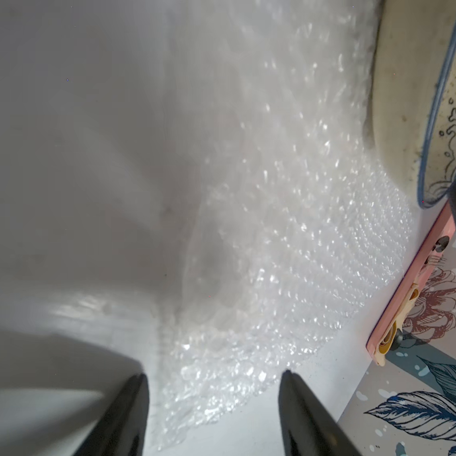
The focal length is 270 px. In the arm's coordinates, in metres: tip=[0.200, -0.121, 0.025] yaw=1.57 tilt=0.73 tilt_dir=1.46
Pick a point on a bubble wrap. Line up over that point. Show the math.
Bubble wrap: at (305, 221)
Going straight down, the gripper lands at: (179, 349)
Offset right in the picture ≈ 0.074 m
Offset up in the picture ≈ 0.031 m
Picture right, in the arm's axes = (cos(yaw), sin(yaw)) = (cos(1.57), sin(1.57)) = (0.001, 1.000)
Picture up, in the arm's axes = (-sin(yaw), cos(yaw)) = (-1.000, 0.001)
Move = offset right · picture right + offset up · picture up = 0.074 · (0.001, 1.000) + 0.031 · (-1.000, 0.001) = (-0.031, 0.074) m
Target = tip + move = (0.200, -0.121) + (-0.031, 0.074) = (0.169, -0.047) m
Length of the move = √((-0.031)² + 0.074²) = 0.080 m
Lined up to begin with (within 0.02 m)? 0.080 ≥ 0.02, so no
